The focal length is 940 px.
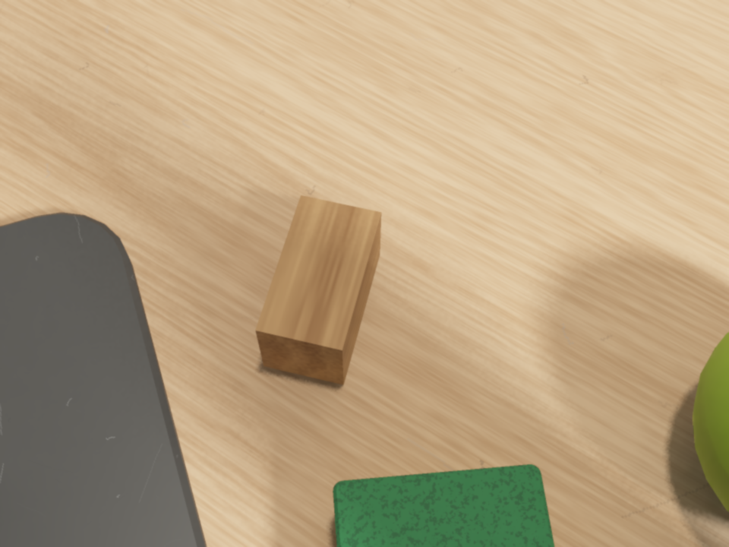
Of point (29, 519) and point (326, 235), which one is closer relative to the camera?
point (29, 519)

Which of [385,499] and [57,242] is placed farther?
[57,242]

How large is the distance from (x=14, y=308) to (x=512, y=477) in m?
0.162

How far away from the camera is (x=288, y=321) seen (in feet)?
0.903

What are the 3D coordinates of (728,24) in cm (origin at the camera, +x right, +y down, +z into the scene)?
(14.2, -9.7, 36.7)

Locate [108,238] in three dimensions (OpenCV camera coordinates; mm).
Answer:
(-84, -12, 308)

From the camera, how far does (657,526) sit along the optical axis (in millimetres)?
273

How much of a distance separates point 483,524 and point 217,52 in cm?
20.8

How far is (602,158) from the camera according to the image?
0.336 m

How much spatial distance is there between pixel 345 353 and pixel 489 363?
0.048 metres

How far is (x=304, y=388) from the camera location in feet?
0.963

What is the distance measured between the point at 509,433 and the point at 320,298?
0.071 metres

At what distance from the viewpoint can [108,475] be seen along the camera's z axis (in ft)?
0.885

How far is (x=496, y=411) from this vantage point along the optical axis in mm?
290

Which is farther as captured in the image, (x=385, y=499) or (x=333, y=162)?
(x=333, y=162)

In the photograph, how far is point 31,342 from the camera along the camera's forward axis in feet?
0.951

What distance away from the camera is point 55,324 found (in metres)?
0.293
